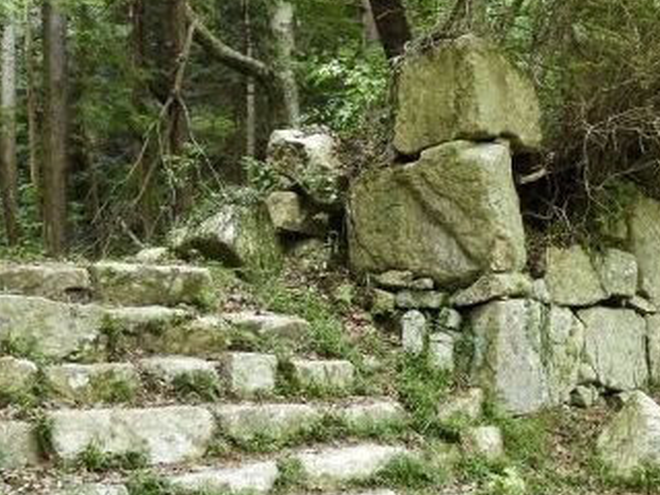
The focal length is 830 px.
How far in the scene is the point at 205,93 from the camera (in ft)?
47.6

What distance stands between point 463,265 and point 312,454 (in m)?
2.14

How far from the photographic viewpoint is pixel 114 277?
557 centimetres

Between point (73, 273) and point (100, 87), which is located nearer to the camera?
point (73, 273)

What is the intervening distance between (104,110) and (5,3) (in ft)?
10.8

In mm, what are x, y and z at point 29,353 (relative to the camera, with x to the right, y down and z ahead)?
(-1606, 573, 4668)

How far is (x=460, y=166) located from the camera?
6.32 m

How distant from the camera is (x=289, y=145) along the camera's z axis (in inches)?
288

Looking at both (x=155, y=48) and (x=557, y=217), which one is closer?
(x=557, y=217)

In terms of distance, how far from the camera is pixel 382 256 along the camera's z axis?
6.75 m

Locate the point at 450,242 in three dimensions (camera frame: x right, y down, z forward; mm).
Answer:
(942, -40, 6421)

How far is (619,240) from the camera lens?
755 centimetres

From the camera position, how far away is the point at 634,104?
689cm

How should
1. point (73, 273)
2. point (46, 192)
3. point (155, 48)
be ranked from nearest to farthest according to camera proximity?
point (73, 273)
point (46, 192)
point (155, 48)

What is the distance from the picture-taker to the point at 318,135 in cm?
749

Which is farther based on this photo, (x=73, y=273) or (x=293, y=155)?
(x=293, y=155)

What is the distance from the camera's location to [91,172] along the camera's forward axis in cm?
1291

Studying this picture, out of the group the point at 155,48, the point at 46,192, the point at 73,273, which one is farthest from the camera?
the point at 155,48

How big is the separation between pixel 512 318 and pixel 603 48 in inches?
95.6

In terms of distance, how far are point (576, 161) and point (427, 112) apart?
1.55 m

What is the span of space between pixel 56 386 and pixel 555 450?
349 cm

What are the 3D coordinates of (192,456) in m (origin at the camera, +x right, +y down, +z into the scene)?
(-0.72, 1.11, 4.52)

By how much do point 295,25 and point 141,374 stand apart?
368 inches
